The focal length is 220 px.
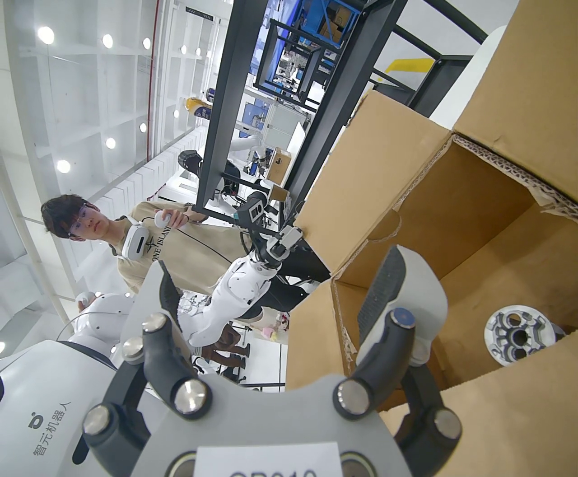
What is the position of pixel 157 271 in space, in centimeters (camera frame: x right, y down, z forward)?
(-6.1, 1.6, 10.2)

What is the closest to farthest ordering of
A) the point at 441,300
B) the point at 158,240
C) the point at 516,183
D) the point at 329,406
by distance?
the point at 329,406 < the point at 441,300 < the point at 516,183 < the point at 158,240

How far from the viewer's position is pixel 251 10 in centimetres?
53.2

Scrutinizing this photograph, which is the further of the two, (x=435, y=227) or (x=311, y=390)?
(x=435, y=227)

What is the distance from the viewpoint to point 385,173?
0.826 ft

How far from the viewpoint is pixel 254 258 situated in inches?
19.83

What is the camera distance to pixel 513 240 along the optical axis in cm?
25.1

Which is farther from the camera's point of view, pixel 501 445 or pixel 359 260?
pixel 359 260

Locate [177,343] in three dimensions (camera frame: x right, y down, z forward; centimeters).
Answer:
(-3.8, 3.6, 7.4)

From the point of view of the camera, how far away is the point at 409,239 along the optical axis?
0.910 ft

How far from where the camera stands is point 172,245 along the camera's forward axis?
3.016ft

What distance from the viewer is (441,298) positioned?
0.250ft

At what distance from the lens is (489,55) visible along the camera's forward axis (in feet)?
1.153

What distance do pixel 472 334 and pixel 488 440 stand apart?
0.196 m

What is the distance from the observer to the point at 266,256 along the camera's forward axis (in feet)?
1.558

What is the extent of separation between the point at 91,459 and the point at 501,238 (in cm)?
65.8

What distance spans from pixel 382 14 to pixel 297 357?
2.335 ft

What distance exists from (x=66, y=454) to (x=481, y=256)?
64.4cm

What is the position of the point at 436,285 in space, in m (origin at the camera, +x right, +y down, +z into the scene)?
(0.054, 0.017, 0.078)

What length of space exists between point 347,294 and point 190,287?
0.806 m

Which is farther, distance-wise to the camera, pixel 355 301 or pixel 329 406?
pixel 355 301

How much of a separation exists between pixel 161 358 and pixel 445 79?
3.644 ft

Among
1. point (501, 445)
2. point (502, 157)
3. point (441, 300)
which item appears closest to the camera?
point (441, 300)
